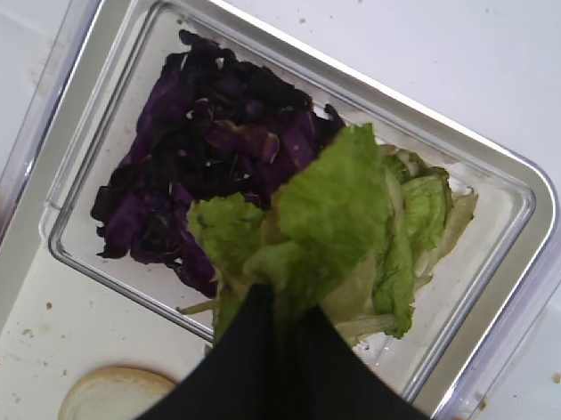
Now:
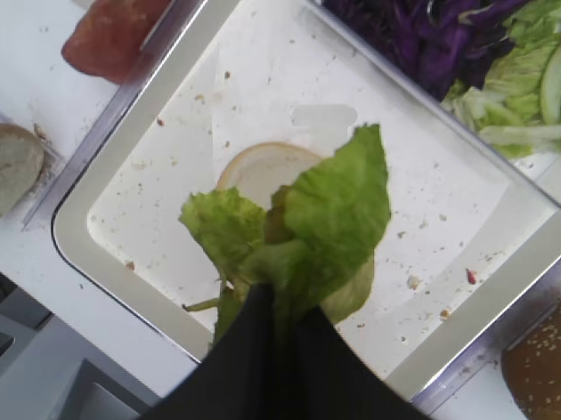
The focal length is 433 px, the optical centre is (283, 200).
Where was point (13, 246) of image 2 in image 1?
out of view
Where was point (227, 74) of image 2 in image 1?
[49, 304]
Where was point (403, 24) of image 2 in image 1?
[192, 247]
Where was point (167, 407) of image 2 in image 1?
on the gripper
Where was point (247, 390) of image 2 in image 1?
on the gripper
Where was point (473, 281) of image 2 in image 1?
out of view
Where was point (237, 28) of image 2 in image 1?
[48, 260]
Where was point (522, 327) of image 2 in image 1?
out of view
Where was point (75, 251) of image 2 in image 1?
out of view
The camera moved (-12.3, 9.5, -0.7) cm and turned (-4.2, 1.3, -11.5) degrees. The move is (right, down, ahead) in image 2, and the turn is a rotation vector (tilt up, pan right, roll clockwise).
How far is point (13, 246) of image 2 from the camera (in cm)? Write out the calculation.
In image 1: out of view, so can't triangulate
Estimated depth ~ 31.4 cm
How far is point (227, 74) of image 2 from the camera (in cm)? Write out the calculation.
In image 1: (49, 304)
Lens distortion: small
Corrected for the turn = (49, 304) rotated by (4.2, -1.3, 11.5) degrees = (26, 223)
Shift in x = 26 - 227 = -201 px
Pixels from centre = 26 - 283 = -257 px
Depth = (focal length * move right - pixels from centre * move ahead) / shift = (433 * (-12.3) - (-257) * (-0.7)) / (-201) = (-5325.9 - 179.9) / (-201) = -5505.8 / (-201) = 27.4 cm
